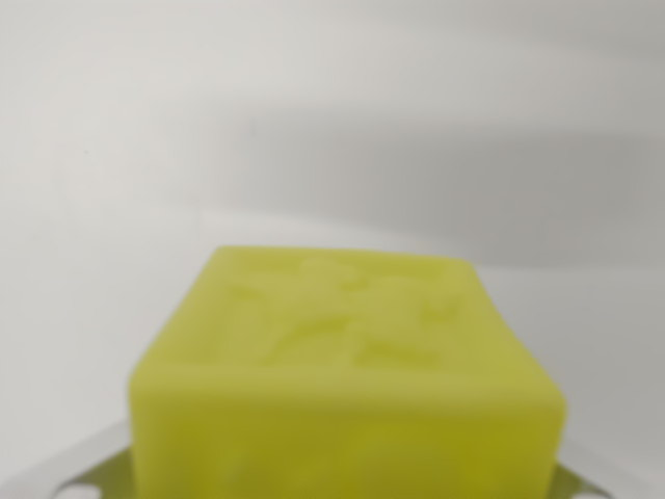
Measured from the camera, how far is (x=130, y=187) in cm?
23.2

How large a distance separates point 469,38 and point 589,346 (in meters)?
0.151

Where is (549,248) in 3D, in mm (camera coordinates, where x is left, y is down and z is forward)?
(-94, -1, 238)

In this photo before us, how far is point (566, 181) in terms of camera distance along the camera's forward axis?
22.9cm

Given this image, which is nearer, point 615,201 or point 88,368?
point 615,201

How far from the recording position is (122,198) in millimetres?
234

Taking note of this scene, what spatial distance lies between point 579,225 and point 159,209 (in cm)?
18.7

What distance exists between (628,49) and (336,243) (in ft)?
0.471

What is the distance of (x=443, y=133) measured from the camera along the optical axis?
0.735ft

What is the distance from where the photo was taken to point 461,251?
238mm

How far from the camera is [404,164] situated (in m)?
0.228

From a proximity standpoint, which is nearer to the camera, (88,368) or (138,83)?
(138,83)

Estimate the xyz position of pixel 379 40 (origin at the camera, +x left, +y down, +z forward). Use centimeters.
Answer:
(-1.6, -8.6, 21.4)

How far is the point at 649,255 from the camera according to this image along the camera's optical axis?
0.238 m

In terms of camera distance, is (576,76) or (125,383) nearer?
(576,76)

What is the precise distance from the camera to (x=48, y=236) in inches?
9.42

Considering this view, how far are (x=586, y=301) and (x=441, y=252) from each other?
0.237 feet

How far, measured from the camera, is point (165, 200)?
234 mm

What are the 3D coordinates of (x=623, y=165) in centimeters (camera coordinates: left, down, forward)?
(-12.1, -3.7, 22.7)

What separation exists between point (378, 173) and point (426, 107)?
3.4cm
